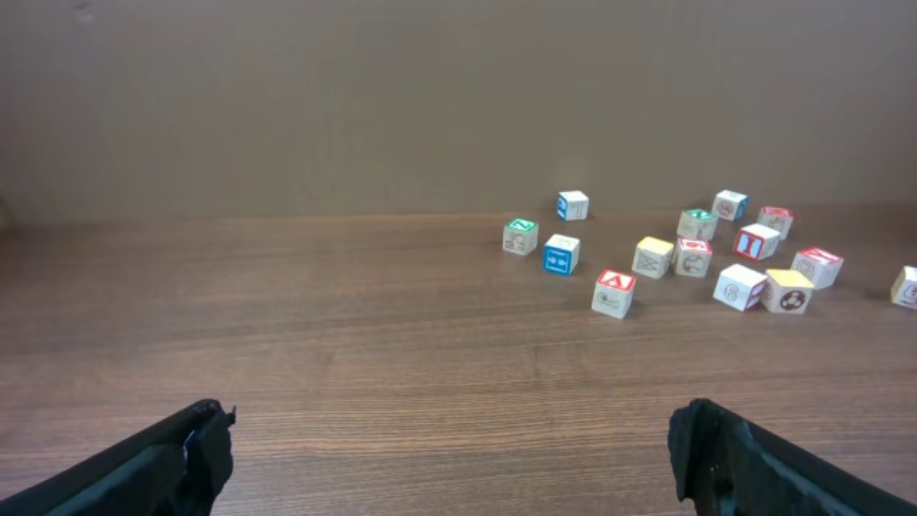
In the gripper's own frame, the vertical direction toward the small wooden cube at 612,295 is down.
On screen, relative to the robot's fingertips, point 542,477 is lower.
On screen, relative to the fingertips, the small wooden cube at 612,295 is higher.
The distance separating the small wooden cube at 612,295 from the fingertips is 0.35 m.
